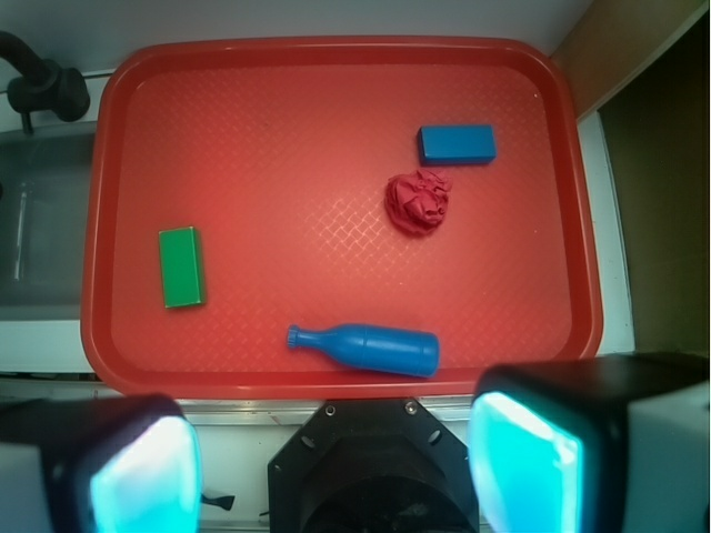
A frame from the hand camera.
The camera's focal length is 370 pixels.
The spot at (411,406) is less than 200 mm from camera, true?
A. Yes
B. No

B

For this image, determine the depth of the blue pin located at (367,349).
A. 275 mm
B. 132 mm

A

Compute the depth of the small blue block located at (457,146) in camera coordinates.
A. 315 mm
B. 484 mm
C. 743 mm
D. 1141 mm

A

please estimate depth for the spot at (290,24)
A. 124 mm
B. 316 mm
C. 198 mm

B

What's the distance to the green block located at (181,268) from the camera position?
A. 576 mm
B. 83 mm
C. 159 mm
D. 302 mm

D

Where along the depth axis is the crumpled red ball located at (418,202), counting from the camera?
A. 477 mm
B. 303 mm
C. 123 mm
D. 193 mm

B

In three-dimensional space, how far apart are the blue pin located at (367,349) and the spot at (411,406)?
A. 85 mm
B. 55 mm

B

